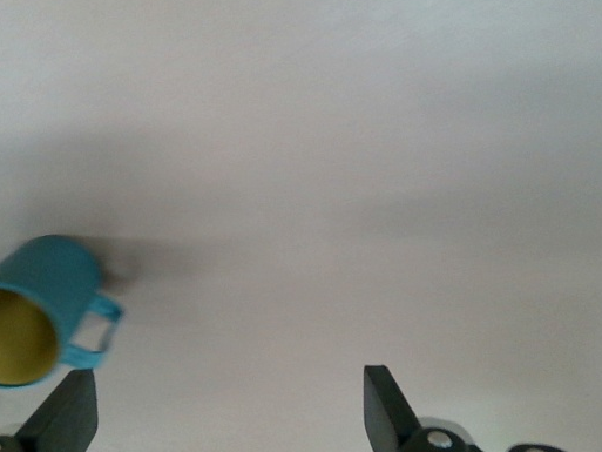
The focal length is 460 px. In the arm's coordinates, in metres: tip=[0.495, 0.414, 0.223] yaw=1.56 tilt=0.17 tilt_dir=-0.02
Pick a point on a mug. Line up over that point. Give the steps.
Mug: pixel (8, 325)
Spot straight below the gripper: (244, 206)
Error right in the picture ≈ -0.180 m
Error up in the picture ≈ -0.075 m
Picture right, in the arm's axes = (cos(yaw), sin(yaw)) = (cos(1.56), sin(1.56)) = (0.011, 1.000)
Picture up, in the arm's axes = (-sin(yaw), cos(yaw)) = (-1.000, 0.011)
Move = error right · picture right + error up · picture up = -0.180 · (0.011, 1.000) + (-0.075) · (-1.000, 0.011) = (0.073, -0.181) m
Target = tip + move = (0.495, 0.414) + (0.073, -0.181) = (0.568, 0.233) m
Length of the move = √(0.073² + (-0.181)²) = 0.195 m
Already lined up (within 0.02 m)? 0.195 ≥ 0.02, so no
